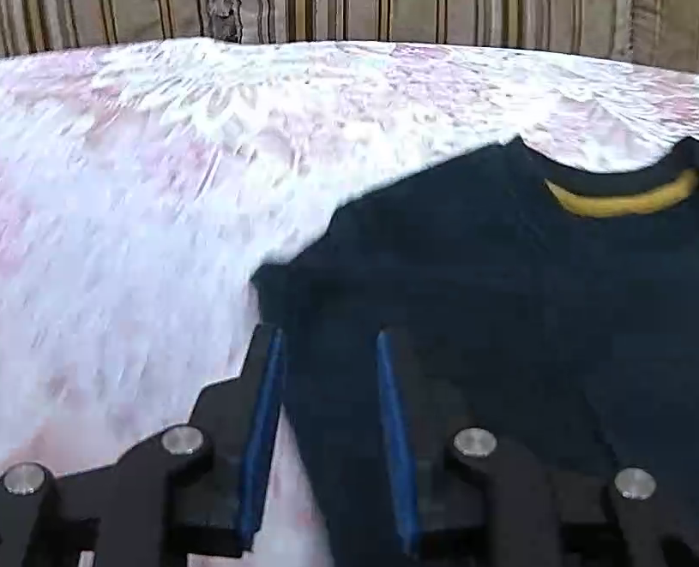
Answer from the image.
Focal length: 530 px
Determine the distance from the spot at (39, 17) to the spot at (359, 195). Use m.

Roughly 0.504 meters.

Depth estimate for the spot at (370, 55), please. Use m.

Roughly 0.312 meters.

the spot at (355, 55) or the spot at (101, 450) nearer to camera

The spot at (101, 450).

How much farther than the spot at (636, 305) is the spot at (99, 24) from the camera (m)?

Roughly 0.303 meters.

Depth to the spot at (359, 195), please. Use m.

Roughly 0.207 meters.

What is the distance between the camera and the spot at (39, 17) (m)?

Roughly 0.460 meters.

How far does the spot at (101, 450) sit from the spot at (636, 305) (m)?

Roughly 0.196 meters.

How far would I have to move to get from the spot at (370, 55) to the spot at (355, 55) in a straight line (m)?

Roughly 0.010 meters.

